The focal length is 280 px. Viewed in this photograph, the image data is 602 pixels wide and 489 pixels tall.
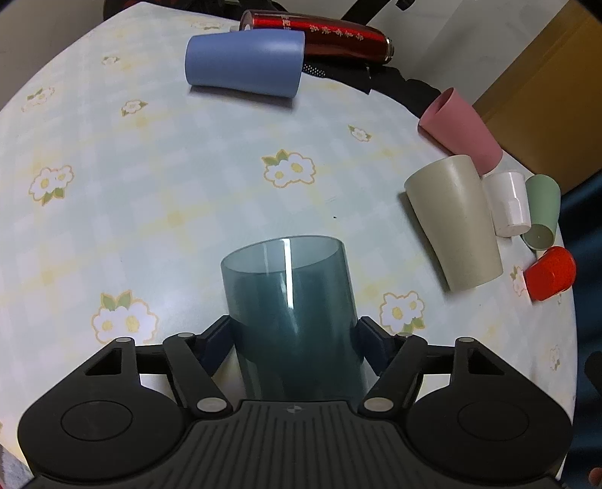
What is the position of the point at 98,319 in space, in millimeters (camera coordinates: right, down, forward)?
(-126, 46, 138)

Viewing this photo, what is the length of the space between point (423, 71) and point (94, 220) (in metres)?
0.992

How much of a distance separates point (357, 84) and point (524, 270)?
1.053 feet

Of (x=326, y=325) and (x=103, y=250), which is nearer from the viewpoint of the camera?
(x=326, y=325)

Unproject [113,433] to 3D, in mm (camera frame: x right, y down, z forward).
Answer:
(-40, 40, 40)

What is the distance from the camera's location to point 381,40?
0.284 metres

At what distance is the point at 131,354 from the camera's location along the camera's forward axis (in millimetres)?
77

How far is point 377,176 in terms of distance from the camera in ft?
0.831

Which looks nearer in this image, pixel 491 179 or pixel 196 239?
pixel 196 239

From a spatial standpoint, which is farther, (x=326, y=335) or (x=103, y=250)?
(x=103, y=250)

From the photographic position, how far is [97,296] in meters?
0.142

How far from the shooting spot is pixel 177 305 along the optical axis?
0.159m

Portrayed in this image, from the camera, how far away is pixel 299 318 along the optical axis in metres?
0.116

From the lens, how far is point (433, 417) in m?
0.050

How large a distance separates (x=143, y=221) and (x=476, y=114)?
362mm

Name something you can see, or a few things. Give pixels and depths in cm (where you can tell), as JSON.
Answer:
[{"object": "red metal bottle", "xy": [319, 32], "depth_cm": 25.3}, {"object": "clear teal cup", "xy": [291, 313]}]

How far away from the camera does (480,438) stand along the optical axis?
0.040 m

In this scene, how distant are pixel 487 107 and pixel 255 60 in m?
0.439
